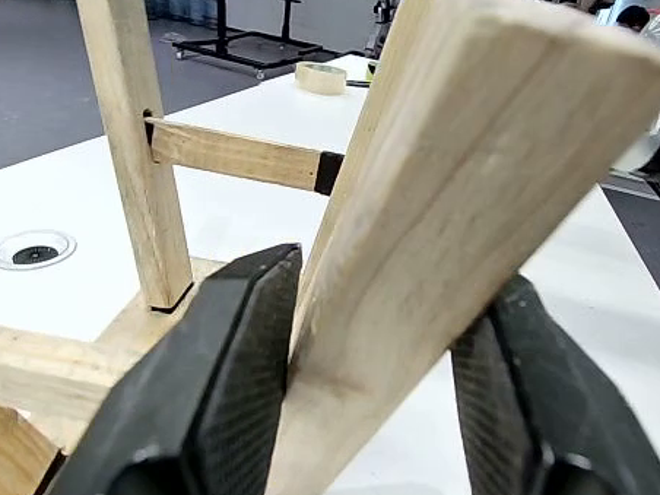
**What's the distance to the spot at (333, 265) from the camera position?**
Close to 72 mm.

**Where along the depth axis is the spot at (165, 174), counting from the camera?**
I'd say 287 mm.

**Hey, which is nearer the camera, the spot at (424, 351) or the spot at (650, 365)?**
Going with the spot at (424, 351).

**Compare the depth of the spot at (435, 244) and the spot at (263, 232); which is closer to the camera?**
The closer one is the spot at (435, 244).

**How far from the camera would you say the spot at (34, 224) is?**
The camera is 420 mm from the spot at (34, 224).

